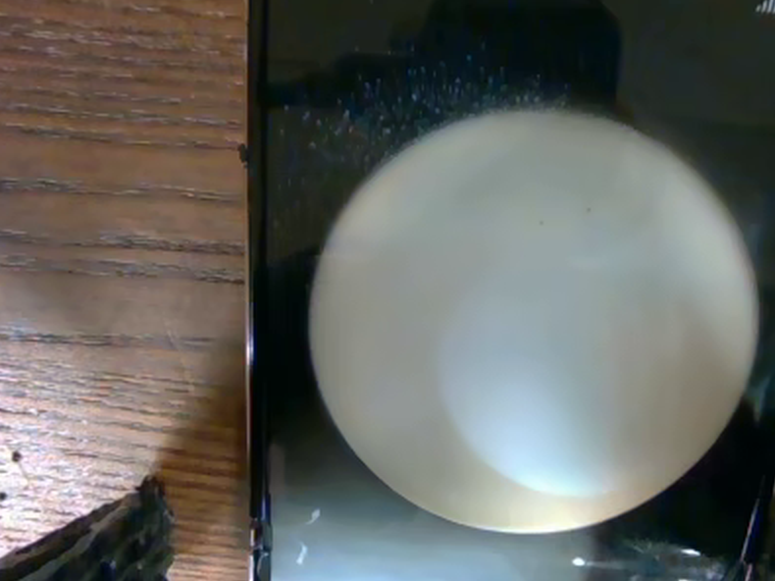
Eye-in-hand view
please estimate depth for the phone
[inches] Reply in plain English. From the lens, the phone is about 3.1 in away.
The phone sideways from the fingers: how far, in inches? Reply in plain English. The horizontal offset in the image from the tool tip to the phone is 0.3 in to the right.
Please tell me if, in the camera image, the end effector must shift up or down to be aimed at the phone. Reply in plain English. To point right at the phone, the image-frame shift for the gripper is up.
